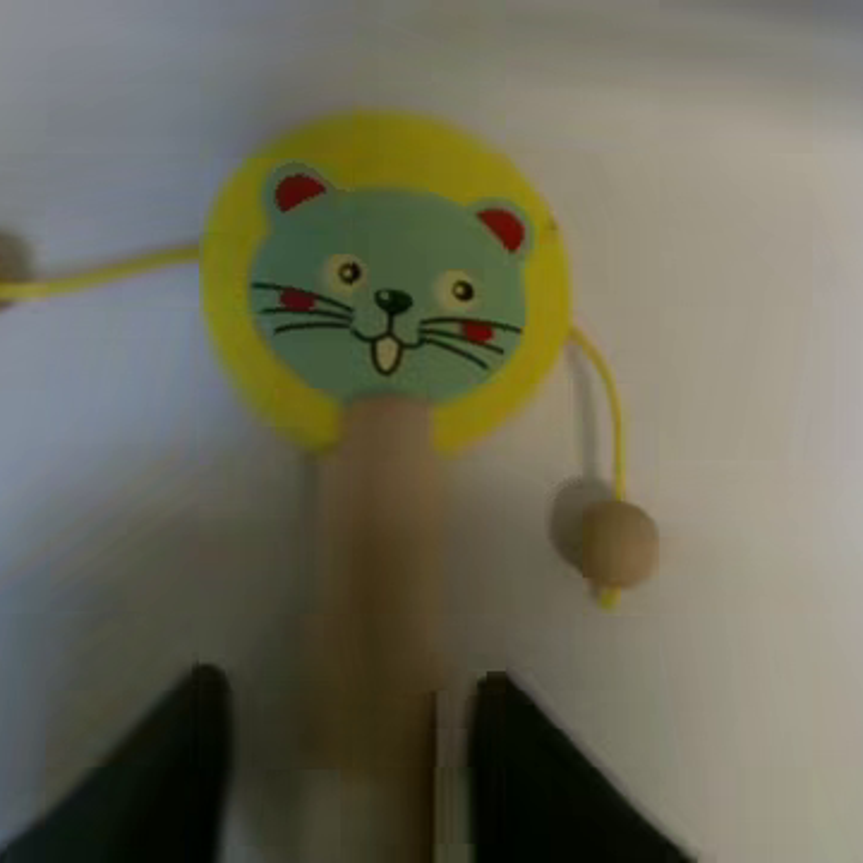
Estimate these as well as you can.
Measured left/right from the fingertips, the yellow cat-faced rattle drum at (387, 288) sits 4 mm to the right.
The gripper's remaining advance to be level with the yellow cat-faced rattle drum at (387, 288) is 20 mm.
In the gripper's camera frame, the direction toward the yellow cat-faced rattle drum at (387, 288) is up.
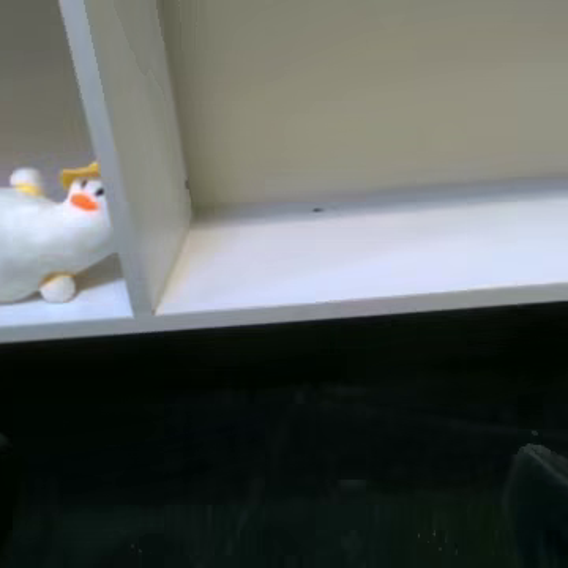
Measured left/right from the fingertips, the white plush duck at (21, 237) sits 158 mm to the left.
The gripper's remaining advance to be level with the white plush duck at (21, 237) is 229 mm.
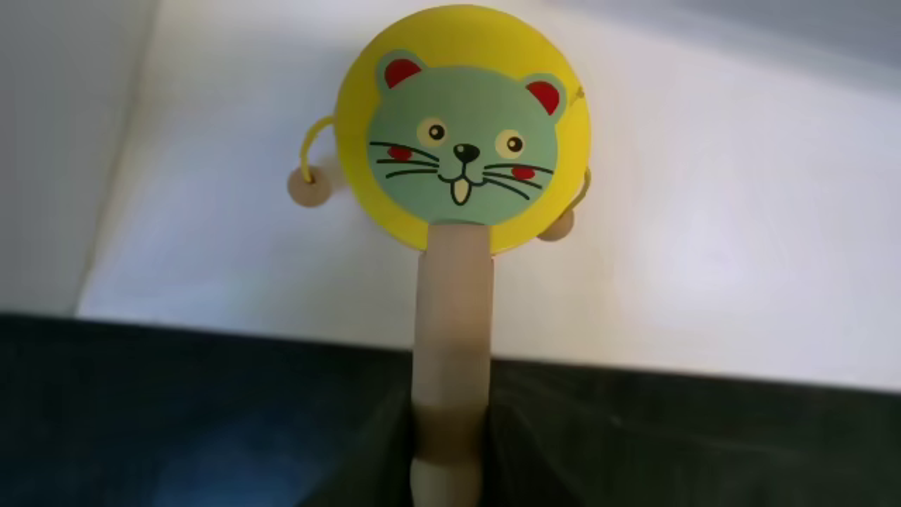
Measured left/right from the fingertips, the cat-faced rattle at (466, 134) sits 3 mm to the right.
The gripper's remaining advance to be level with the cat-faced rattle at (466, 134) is 19 mm.
